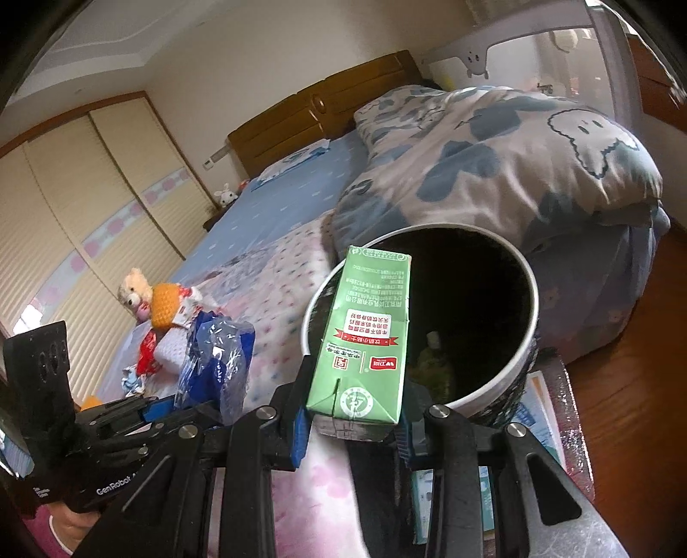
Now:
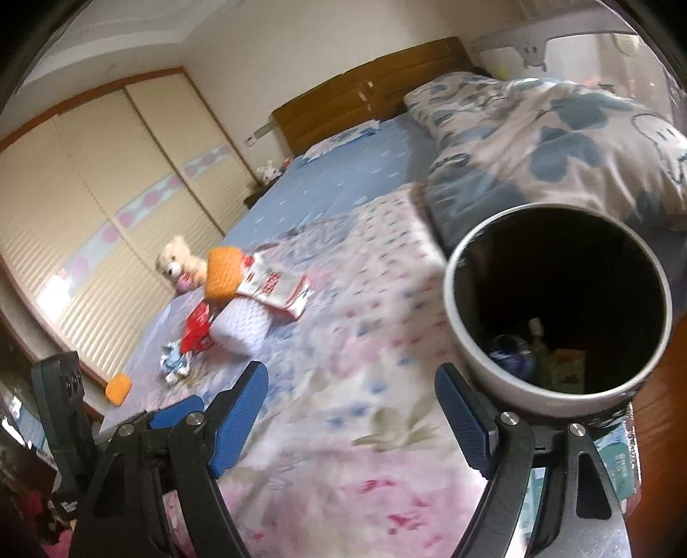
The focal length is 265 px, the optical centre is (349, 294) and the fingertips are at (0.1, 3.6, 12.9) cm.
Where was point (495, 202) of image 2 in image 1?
[380, 228]
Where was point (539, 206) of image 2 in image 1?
[416, 228]
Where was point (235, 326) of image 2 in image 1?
[169, 351]
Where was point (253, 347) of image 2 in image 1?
[183, 368]
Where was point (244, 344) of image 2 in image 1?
[176, 366]
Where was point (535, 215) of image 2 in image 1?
[409, 238]
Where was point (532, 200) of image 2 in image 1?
[413, 222]
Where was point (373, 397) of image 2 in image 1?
[252, 404]
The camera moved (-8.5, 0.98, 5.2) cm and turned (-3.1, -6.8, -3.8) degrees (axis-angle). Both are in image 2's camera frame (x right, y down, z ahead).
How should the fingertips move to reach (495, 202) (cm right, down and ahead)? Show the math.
Match in image 1: (380, 228)
Lens distortion: too large to triangulate
Depth ~ 25.7 cm
Right of the camera ~ 16.7 cm
Down from the camera ~ -10.5 cm
From the fingertips = (right, down, depth) - fingertips = (16.7, -10.5, 25.7) - (0.1, 3.6, 12.9) = (16.6, -14.1, 12.8) cm
Between the fingers? no
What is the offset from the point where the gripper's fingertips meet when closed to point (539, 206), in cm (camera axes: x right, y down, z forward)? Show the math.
Match in image 1: (416, 228)
Lens distortion: too large to triangulate
Depth ~ 20.1 cm
Right of the camera ~ 18.8 cm
Down from the camera ~ -8.7 cm
From the fingertips = (right, down, depth) - fingertips = (18.8, -8.7, 20.1) - (0.1, 3.6, 12.9) = (18.7, -12.3, 7.2) cm
Between the fingers? no
